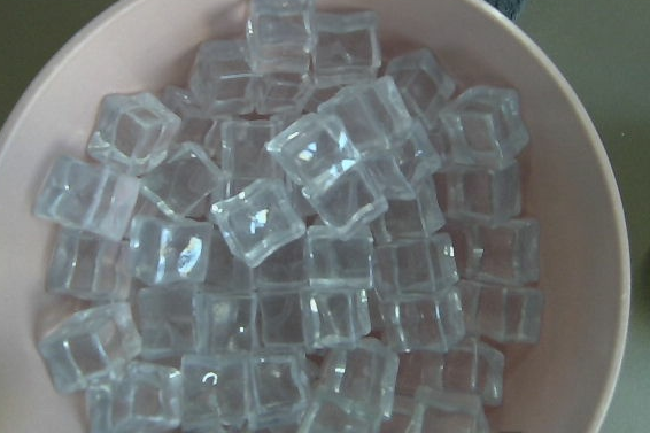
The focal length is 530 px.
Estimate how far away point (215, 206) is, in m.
0.191
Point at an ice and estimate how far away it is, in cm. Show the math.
Pixel: (90, 347)
Endpoints: (77, 312), (105, 378)
Apparent span = √((105 - 77)² + (378 - 312)²) = 72 px
Physical span ≈ 2.4 cm
Depth = focal length · physical span / apparent span = 530 · 2.4 / 72 = 17.7 cm
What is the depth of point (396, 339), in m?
0.203
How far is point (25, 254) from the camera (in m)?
0.169
